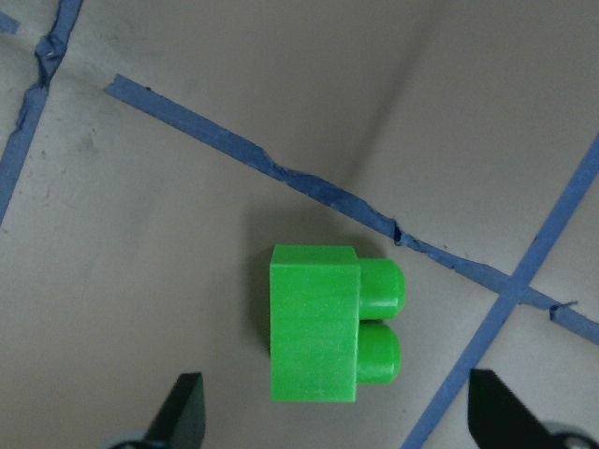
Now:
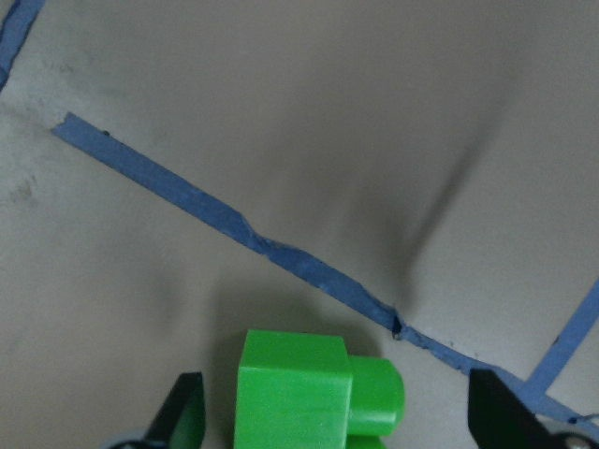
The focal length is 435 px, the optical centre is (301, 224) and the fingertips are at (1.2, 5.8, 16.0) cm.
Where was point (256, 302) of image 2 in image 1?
[280, 221]
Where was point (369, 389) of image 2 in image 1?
[375, 282]
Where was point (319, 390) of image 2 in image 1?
[334, 280]
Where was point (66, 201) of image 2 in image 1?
[121, 148]
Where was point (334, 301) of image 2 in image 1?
[344, 217]
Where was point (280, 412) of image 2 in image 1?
[305, 299]
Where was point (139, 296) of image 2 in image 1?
[185, 222]
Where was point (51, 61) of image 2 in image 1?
[99, 32]
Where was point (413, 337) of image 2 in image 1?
[411, 243]
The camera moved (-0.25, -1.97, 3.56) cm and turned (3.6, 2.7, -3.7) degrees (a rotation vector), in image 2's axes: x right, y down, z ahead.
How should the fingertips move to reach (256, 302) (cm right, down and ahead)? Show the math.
In image 1: (280, 221)
Lens distortion: small
Corrected for the turn = (280, 221) rotated by (-3.6, -2.7, 3.7) degrees = (259, 246)
Shift in y = 246 - 302 = -56 px
Pixels from centre = 246 - 224 = 22 px
Depth = (focal length * move down - pixels from centre * move ahead) / shift = (435 * (-1.97) - 22 * 3.56) / (-56) = (-856.95 - 78.32) / (-56) = -935.27 / (-56) = 16.7 cm
Right of the camera = (x - centre x) * depth / focal length = (256 - 301) * 16.7 / 435 = -1.7 cm
Down from the camera = (y - centre y) * depth / focal length = (302 - 224) * 16.7 / 435 = 3.0 cm
From the fingertips = (right, down, depth) - fingertips = (-1.7, 3.0, 16.7) - (1.2, 5.8, 16.0) = (-2.9, -2.8, 0.7) cm
Would the fingertips close on that exact spot? no
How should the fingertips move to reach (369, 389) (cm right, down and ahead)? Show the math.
In image 1: (375, 282)
Lens distortion: small
Corrected for the turn = (375, 282) rotated by (-3.6, -2.7, 3.7) degrees = (350, 314)
Shift in y = 314 - 389 = -75 px
Pixels from centre = 314 - 224 = 90 px
Depth = (focal length * move down - pixels from centre * move ahead) / shift = (435 * (-1.97) - 90 * 3.56) / (-75) = (-856.95 - 320.4) / (-75) = -1177.35 / (-75) = 15.7 cm
Right of the camera = (x - centre x) * depth / focal length = (369 - 301) * 15.7 / 435 = 2.5 cm
Down from the camera = (y - centre y) * depth / focal length = (389 - 224) * 15.7 / 435 = 6.0 cm
From the fingertips = (right, down, depth) - fingertips = (2.5, 6.0, 15.7) - (1.2, 5.8, 16.0) = (1.3, 0.2, -0.3) cm
Would the fingertips close on that exact spot? yes
